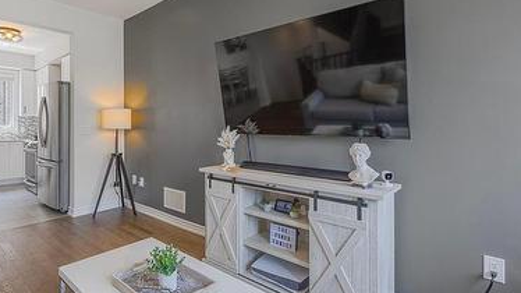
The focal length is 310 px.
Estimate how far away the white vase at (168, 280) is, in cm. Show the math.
Opposite edges: (171, 272), (171, 292)
Physical size ≈ 8.5 cm
Size in the image = 292 - 272 = 20 px
Distance = focal length × physical size / size in the image = 310 × 8.5 / 20 = 131.8 cm
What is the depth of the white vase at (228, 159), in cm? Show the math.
Opposite edges: (227, 148), (230, 169)
Physical size ≈ 17.7 cm
Size in the image = √((230 - 227)² + (169 - 148)²) = 21 px
Distance = focal length × physical size / size in the image = 310 × 17.7 / 21 = 261.3 cm
